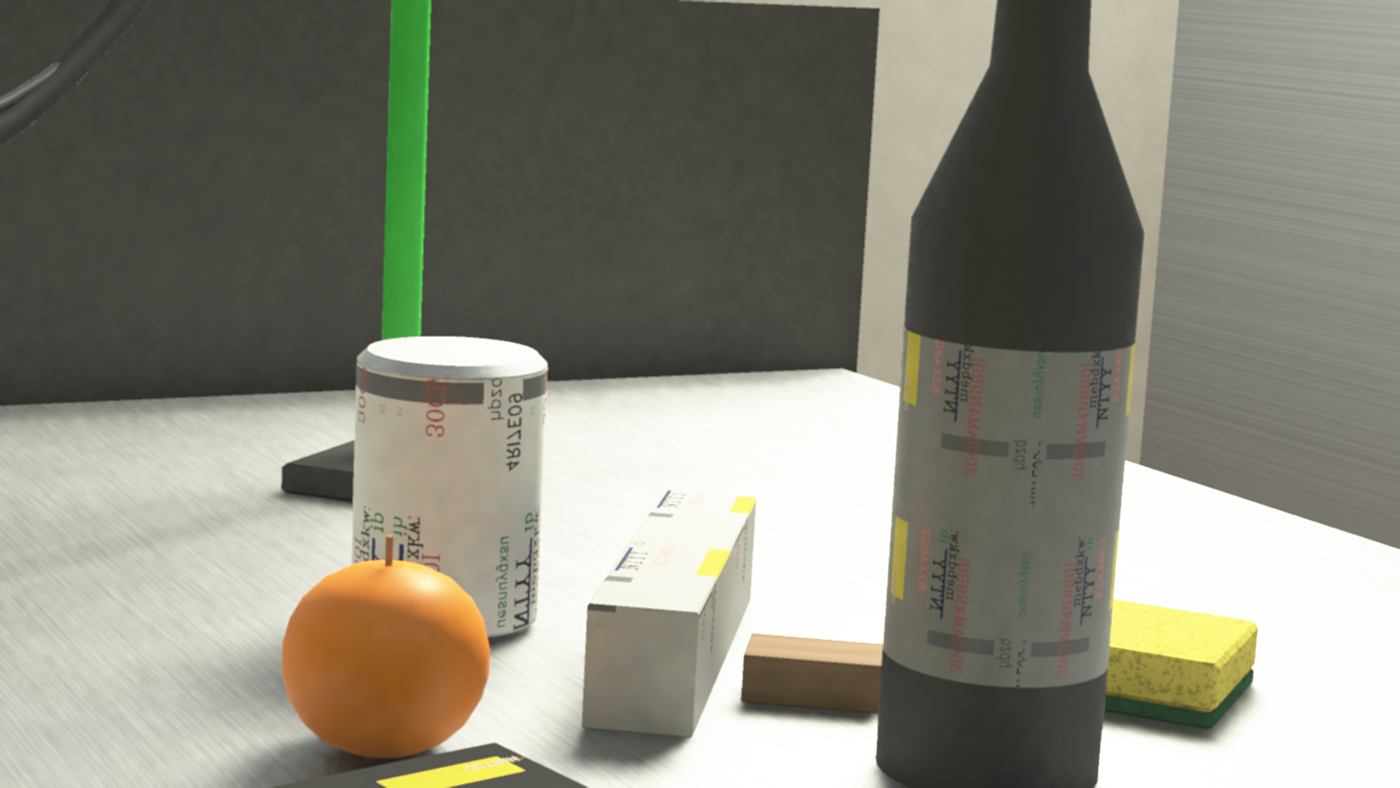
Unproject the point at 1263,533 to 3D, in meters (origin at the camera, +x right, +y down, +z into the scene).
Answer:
(0.277, 0.069, 1.212)

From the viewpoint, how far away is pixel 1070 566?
2.601ft

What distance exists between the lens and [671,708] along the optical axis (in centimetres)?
85.2

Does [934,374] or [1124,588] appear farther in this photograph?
[1124,588]

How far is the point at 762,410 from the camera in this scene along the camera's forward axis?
1467 millimetres

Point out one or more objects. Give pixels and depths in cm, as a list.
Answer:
- block (812, 672): 89.2 cm
- can (454, 467): 93.2 cm

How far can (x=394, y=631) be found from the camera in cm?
78.9

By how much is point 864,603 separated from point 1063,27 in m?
0.336

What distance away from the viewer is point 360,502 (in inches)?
37.51

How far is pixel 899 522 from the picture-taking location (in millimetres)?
813

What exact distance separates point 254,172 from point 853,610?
54.0 cm

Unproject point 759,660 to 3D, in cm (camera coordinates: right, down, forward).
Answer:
(2.2, 9.7, 89.4)

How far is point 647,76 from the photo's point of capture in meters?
1.520

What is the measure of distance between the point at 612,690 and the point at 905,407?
14.6 cm

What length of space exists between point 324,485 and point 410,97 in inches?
7.54

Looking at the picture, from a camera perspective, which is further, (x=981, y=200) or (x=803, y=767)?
(x=803, y=767)

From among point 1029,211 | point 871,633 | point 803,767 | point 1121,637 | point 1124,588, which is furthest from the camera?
point 1124,588

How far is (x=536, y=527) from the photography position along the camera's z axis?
0.965m
